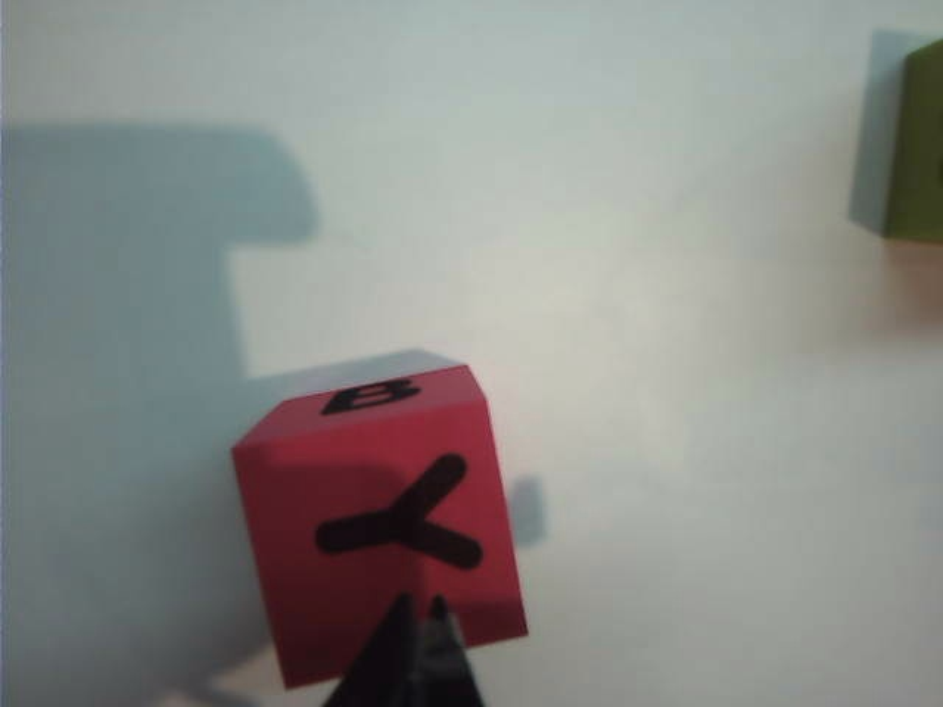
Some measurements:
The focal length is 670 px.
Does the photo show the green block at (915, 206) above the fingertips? Yes.
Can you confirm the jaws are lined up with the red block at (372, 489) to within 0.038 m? Yes
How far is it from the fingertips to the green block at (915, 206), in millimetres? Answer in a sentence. The straight-line distance between the gripper tips and the green block at (915, 206) is 168 mm.
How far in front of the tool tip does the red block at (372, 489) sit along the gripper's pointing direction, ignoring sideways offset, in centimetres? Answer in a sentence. Only counting the approach direction, the red block at (372, 489) is forward of the fingertip plane by 3.8 cm.
